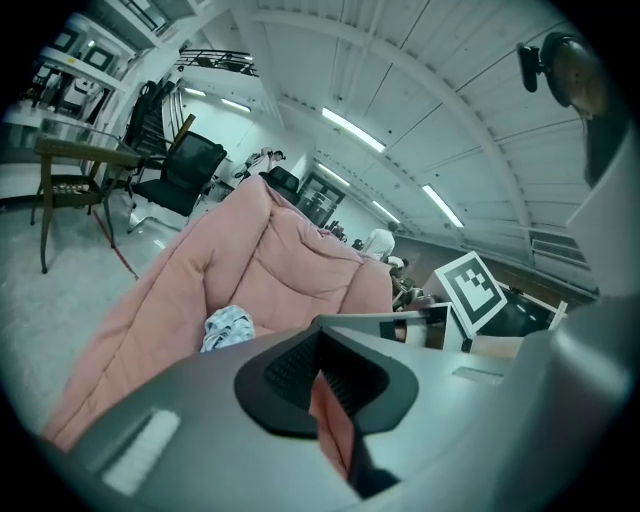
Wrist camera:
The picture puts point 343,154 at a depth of 3.8 meters.
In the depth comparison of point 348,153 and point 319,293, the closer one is point 319,293.
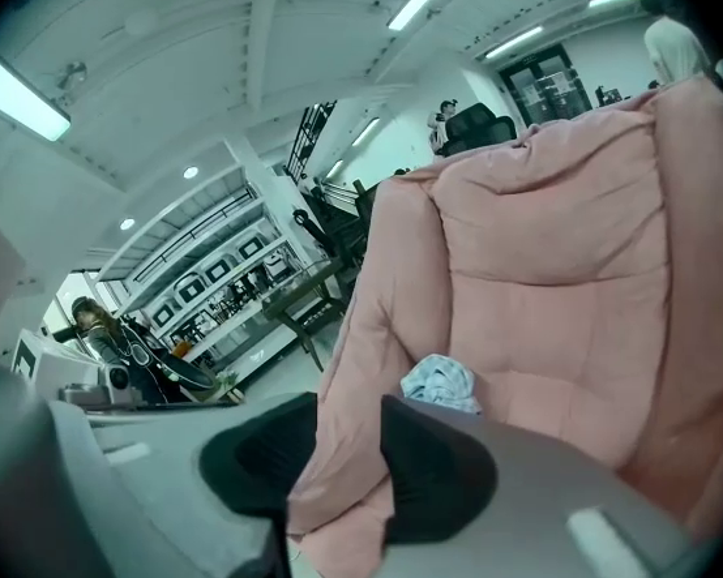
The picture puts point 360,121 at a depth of 4.1 meters.
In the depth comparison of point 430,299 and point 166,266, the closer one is point 430,299.
